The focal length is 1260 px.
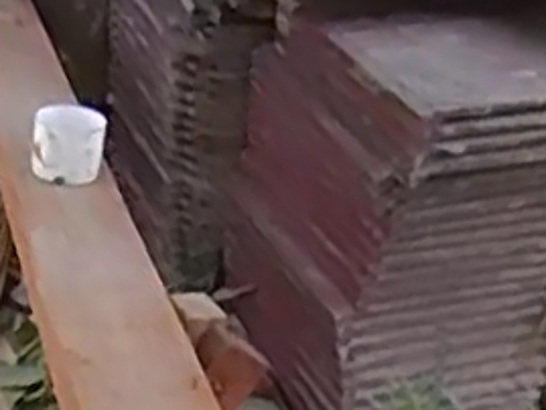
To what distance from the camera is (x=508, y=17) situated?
1.775 metres

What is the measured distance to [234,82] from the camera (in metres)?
1.915

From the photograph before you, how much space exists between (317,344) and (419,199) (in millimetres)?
296

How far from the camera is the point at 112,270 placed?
4.025 ft

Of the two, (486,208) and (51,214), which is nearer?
(51,214)

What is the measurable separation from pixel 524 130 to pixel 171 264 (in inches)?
29.65

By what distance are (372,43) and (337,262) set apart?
0.289 m

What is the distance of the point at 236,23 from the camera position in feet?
6.045

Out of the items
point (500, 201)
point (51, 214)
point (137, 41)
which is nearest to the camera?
point (51, 214)

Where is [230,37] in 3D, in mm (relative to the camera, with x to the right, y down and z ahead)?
(-64, -248, 1864)

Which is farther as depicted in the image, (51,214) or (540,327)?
(540,327)

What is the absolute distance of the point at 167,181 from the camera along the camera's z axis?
2041 mm

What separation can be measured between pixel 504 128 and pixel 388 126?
13.3cm

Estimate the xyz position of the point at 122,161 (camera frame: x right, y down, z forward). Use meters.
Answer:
(-0.258, -0.075, 2.143)

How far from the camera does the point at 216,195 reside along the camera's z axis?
204.0cm

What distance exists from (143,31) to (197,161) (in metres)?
0.266

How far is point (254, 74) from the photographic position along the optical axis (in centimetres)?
187.1

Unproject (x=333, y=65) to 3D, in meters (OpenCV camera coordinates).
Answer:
(0.084, -0.195, 1.779)

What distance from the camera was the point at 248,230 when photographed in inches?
79.59

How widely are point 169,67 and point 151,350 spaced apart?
0.928 m

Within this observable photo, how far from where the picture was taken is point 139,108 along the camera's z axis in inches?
82.82

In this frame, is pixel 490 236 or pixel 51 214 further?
pixel 490 236

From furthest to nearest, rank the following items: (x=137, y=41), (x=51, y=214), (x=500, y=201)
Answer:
(x=137, y=41) > (x=500, y=201) > (x=51, y=214)
